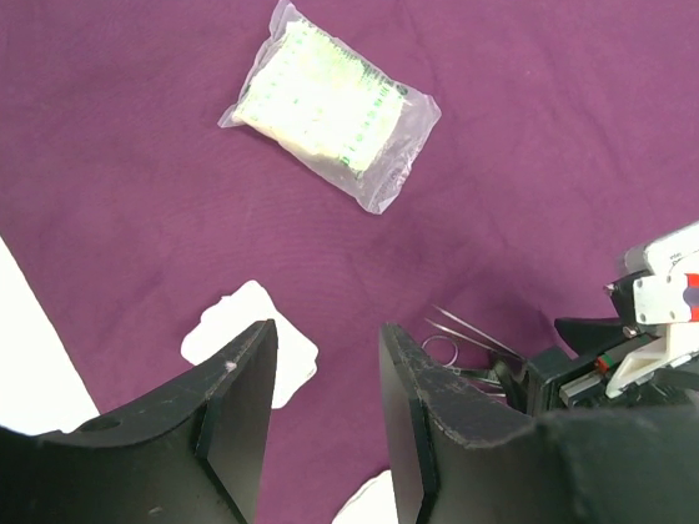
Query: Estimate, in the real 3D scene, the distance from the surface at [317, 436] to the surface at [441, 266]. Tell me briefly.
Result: I get 14.8 centimetres.
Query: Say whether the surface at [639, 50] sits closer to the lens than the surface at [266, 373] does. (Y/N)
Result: N
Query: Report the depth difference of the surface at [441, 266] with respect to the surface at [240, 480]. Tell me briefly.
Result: Around 24.9 centimetres deeper.
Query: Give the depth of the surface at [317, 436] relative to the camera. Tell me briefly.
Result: Approximately 33.4 centimetres.
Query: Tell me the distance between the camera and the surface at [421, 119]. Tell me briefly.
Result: Estimated at 33.0 centimetres.
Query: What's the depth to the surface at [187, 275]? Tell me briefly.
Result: It's about 31.7 centimetres away.
